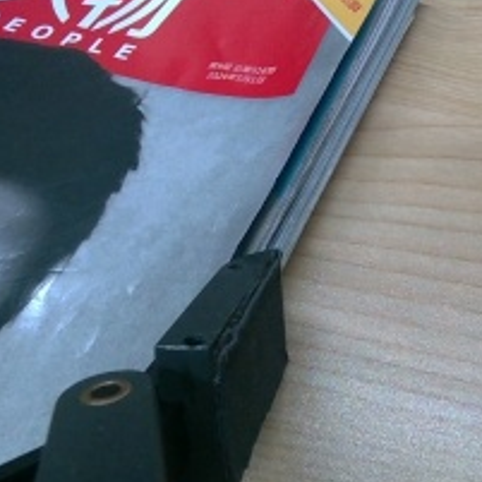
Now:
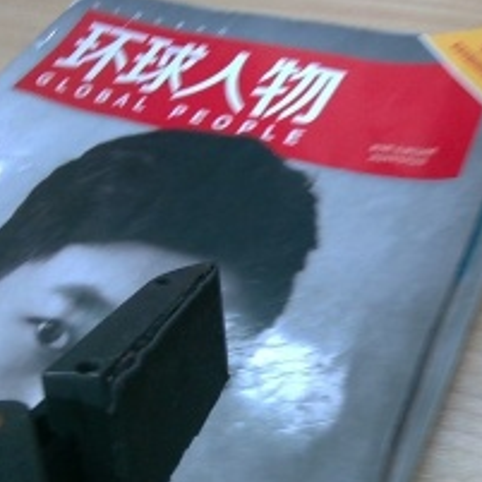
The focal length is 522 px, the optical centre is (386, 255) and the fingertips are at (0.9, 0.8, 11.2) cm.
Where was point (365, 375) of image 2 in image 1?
[171, 299]
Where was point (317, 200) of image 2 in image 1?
[144, 118]
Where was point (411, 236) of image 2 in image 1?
[238, 155]
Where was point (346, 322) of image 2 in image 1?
[158, 245]
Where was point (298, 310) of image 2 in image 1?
[107, 234]
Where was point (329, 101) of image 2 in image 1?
[169, 16]
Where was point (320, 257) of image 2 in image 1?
[139, 178]
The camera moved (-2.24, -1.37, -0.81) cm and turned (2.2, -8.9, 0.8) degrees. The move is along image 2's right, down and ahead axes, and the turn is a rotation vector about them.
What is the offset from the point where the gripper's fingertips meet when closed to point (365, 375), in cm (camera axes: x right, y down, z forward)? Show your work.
Same point in image 1: (171, 299)
Lens distortion: small
Corrected for the turn = (171, 299) rotated by (-2.2, 8.9, -0.8) degrees = (261, 319)
Shift in x = 261 - 365 = -104 px
Pixels from centre = 261 - 386 = -125 px
Depth = (focal length * move right - pixels from centre * move ahead) / shift = (522 * (-2.24) - (-125) * (-0.81)) / (-104) = (-1169.28 - 101.25) / (-104) = -1270.53 / (-104) = 12.2 cm
Right of the camera = (x - centre x) * depth / focal length = (365 - 386) * 12.2 / 522 = -0.5 cm
Down from the camera = (y - centre y) * depth / focal length = (375 - 255) * 12.2 / 522 = 2.8 cm
Offset = (right, down, depth) - fingertips = (-0.5, 2.8, 12.2) - (0.9, 0.8, 11.2) = (-1.4, 2.0, 1.0) cm
Between the fingers? no
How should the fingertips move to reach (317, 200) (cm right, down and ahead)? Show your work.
Same point in image 1: (144, 118)
Lens distortion: small
Corrected for the turn = (144, 118) rotated by (-2.2, 8.9, -0.8) degrees = (237, 149)
Shift in x = 237 - 317 = -80 px
Pixels from centre = 237 - 386 = -149 px
Depth = (focal length * move right - pixels from centre * move ahead) / shift = (522 * (-2.24) - (-149) * (-0.81)) / (-80) = (-1169.28 - 120.69) / (-80) = -1289.97 / (-80) = 16.1 cm
Right of the camera = (x - centre x) * depth / focal length = (317 - 386) * 16.1 / 522 = -2.1 cm
Down from the camera = (y - centre y) * depth / focal length = (200 - 255) * 16.1 / 522 = -1.7 cm
Offset = (right, down, depth) - fingertips = (-2.1, -1.7, 16.1) - (0.9, 0.8, 11.2) = (-3.0, -2.5, 4.9) cm
Between the fingers? no
